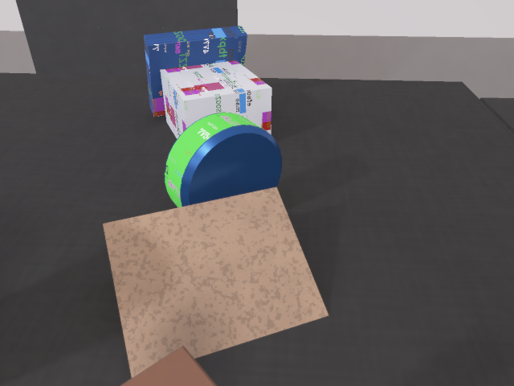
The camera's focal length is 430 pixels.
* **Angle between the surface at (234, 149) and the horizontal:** 90 degrees
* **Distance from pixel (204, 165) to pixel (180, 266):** 2.7 inches
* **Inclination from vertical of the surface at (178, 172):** 23 degrees
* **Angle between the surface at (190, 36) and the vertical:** 71 degrees
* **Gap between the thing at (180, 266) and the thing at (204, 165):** 0.3 inches
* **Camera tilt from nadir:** 57 degrees
